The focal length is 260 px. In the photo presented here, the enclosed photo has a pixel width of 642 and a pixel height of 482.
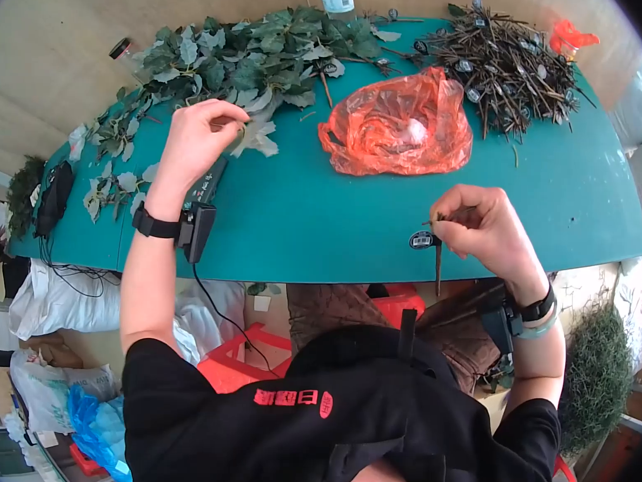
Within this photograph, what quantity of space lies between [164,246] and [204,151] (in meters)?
0.12

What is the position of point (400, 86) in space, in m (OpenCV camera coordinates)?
(0.123, -0.230, 0.318)

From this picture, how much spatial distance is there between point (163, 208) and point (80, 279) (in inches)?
49.29

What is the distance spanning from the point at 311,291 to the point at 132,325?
375 mm

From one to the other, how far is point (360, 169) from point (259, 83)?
0.708 ft

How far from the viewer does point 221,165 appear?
379 millimetres

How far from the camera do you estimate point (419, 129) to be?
0.33 meters

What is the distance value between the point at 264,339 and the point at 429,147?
39.38 inches

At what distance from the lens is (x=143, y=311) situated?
236 millimetres

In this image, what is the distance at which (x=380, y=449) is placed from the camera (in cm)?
15.2

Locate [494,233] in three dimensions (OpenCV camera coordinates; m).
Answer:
(0.150, -0.006, 0.181)

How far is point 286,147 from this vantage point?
0.37 m

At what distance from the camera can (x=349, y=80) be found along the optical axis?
0.38 meters

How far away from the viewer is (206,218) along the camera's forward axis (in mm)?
268

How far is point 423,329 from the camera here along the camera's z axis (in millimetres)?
527

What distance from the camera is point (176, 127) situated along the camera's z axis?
0.21 metres

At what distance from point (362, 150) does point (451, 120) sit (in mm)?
147

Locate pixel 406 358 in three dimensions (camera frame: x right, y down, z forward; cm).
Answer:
(13.6, 18.2, 35.1)
